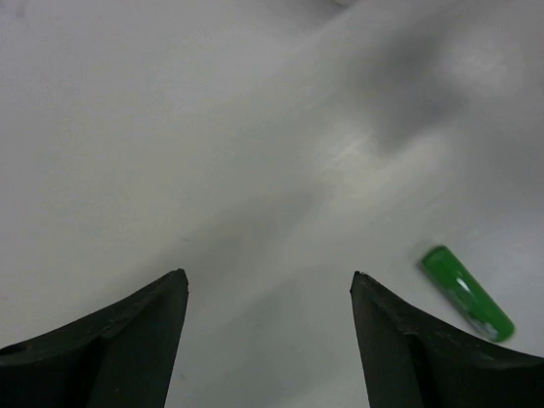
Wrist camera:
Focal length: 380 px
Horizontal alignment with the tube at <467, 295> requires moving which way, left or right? right
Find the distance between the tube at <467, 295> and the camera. about 228 mm
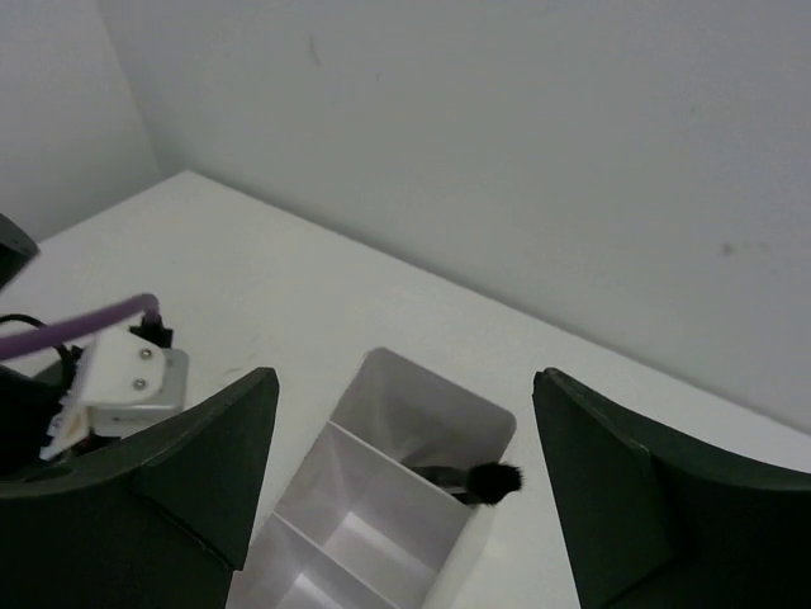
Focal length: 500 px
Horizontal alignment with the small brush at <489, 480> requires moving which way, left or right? right
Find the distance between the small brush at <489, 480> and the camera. about 210 mm
